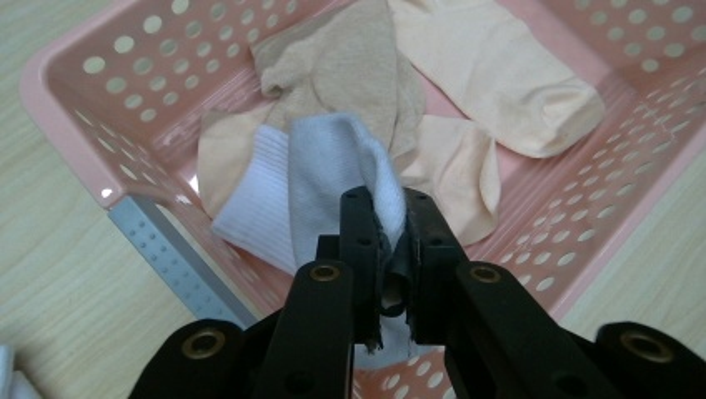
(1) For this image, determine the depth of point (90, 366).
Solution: 0.193 m.
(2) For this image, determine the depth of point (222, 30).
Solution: 0.193 m.
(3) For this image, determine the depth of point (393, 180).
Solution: 0.103 m.
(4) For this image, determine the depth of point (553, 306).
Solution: 0.136 m.
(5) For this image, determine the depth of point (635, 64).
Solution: 0.241 m.
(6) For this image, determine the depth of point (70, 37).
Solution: 0.141 m.
